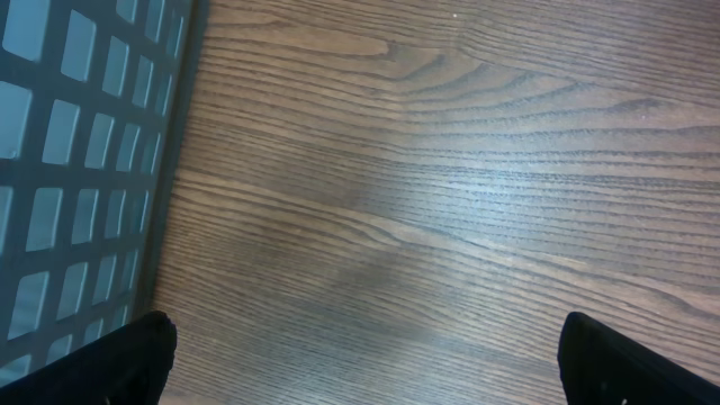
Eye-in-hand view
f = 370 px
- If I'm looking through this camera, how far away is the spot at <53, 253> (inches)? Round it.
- 6 in
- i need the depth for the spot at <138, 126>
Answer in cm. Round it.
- 20 cm
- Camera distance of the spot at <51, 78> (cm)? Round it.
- 14 cm
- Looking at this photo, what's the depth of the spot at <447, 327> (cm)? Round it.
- 26 cm
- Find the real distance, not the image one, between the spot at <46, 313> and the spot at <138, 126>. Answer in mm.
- 102 mm
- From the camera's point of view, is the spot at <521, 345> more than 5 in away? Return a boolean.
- true
